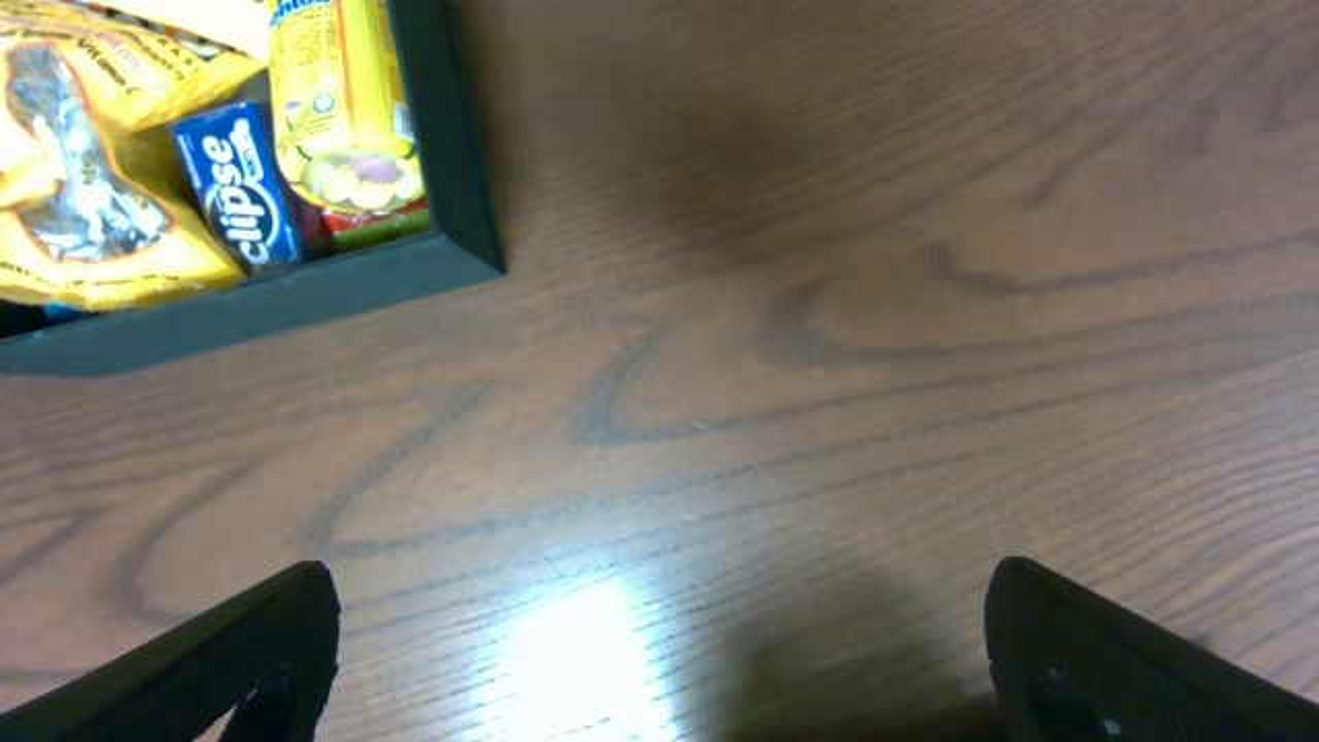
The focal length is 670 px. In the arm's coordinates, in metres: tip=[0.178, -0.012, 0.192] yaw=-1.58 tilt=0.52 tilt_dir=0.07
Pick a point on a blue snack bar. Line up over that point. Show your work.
Blue snack bar: pixel (258, 217)
Where the gripper would land: (677, 484)
Error right in the image ~ -0.165 m
Error up in the image ~ 0.108 m
Image right, in the arm's axes = (cos(yaw), sin(yaw)) = (cos(-1.58), sin(-1.58)) = (-0.009, -1.000)
Image up, in the arm's axes = (-sin(yaw), cos(yaw)) = (1.000, -0.009)
Move = error right * image right + error up * image up = -0.165 * (-0.009, -1.000) + 0.108 * (1.000, -0.009) = (0.109, 0.164) m
Target = tip + move = (0.178, -0.012) + (0.109, 0.164) = (0.287, 0.152) m
Length of the move = sqrt(0.109**2 + 0.164**2) = 0.197 m
Lined up before moving (within 0.02 m)? 0.197 >= 0.02, so no
